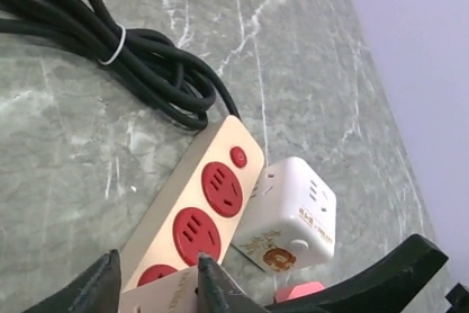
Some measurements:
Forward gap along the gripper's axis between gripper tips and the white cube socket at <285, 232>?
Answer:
9.1 cm
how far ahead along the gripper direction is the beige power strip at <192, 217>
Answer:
7.7 cm
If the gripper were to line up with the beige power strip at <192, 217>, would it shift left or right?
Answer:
Right
